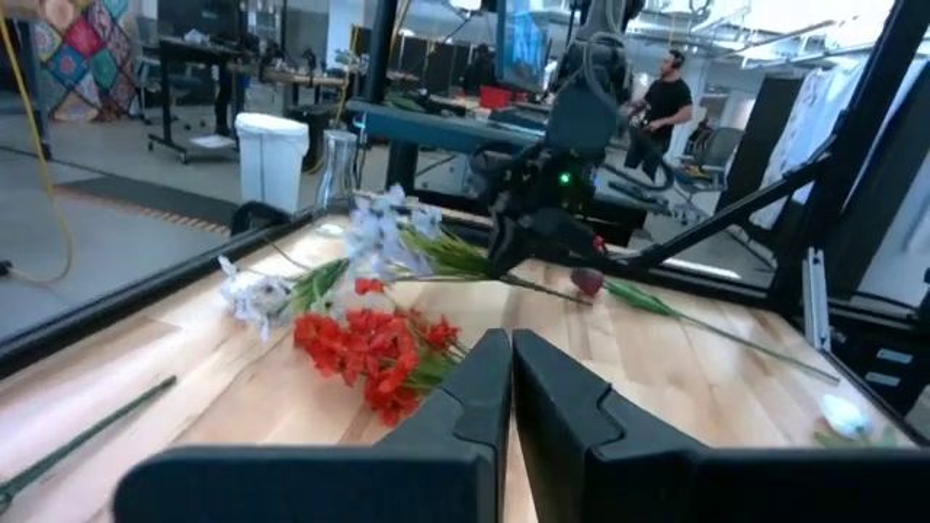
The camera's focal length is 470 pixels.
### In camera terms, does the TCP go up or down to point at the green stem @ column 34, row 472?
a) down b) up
a

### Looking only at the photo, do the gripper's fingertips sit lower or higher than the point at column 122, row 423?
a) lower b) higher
b

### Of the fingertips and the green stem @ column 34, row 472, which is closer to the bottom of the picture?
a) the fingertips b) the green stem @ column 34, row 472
b

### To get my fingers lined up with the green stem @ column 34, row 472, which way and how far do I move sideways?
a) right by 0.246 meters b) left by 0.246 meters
b

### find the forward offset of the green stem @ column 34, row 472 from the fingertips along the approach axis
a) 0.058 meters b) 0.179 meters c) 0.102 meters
c

